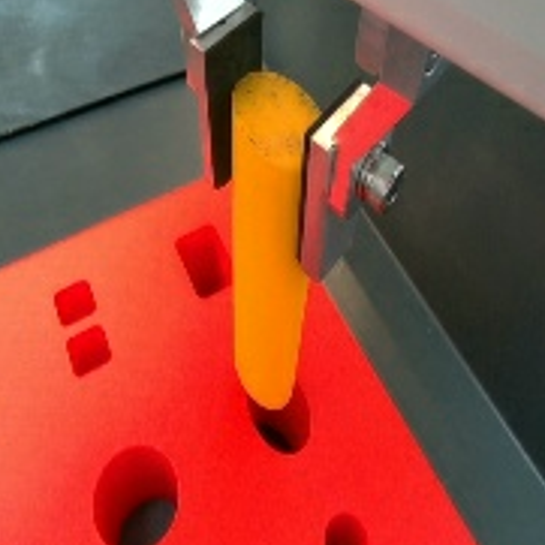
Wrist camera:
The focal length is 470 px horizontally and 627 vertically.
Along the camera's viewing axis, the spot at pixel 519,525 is 24 cm out.
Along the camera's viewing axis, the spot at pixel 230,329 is 23 cm out.
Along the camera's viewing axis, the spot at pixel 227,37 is 13 cm out.
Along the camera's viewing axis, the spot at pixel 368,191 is 12 cm out.
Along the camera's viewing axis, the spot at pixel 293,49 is 39 cm out.
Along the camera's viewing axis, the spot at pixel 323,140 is 11 cm out.
